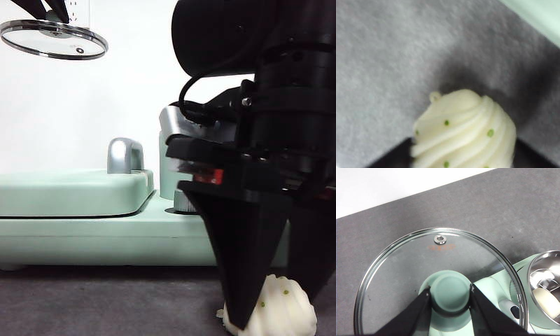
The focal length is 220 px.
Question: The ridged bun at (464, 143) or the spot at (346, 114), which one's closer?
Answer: ridged bun at (464, 143)

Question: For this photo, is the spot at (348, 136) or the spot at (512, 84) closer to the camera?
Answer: spot at (512, 84)

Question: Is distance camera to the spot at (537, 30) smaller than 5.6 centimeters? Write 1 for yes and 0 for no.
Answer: 0

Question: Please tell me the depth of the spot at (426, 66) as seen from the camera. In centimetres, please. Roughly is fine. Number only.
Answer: 12

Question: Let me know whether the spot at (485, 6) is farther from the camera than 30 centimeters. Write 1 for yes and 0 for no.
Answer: 0

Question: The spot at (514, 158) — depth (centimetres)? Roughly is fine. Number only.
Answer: 10

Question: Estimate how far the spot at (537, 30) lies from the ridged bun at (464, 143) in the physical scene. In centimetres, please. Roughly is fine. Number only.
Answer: 6

